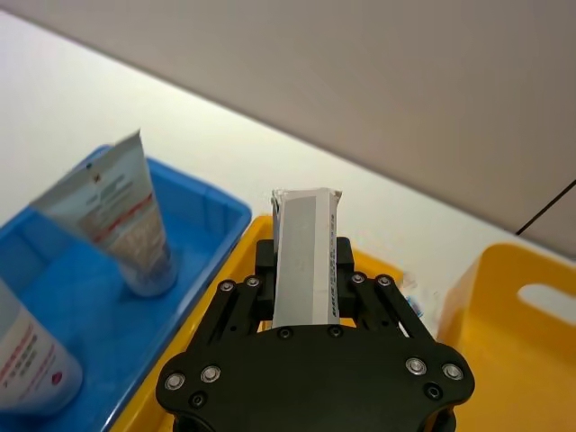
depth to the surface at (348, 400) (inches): 4.0
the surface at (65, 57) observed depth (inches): 22.1
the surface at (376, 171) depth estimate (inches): 19.5
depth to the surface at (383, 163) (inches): 18.9
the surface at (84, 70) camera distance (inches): 21.6
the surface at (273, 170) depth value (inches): 18.7
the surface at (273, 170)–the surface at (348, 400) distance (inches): 15.4
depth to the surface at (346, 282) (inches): 6.2
